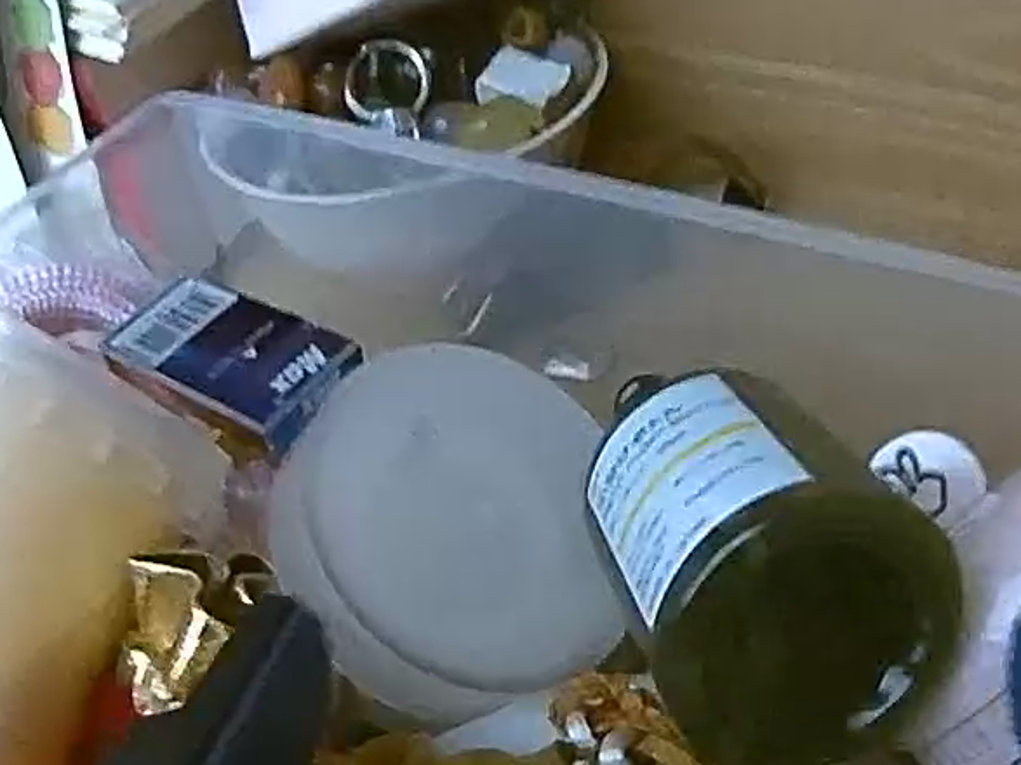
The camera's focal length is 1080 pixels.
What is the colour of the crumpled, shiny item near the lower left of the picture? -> Shiny gold
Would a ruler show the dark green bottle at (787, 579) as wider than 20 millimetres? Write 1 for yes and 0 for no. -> 1
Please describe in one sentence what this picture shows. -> The picture shows a translucent plastic bin on a wooden surface, holding a dark green bottle with a white label, a round pale grey container, a small dark blue box with a barcode and various other items.
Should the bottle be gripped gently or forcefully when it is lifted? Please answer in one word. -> Gently
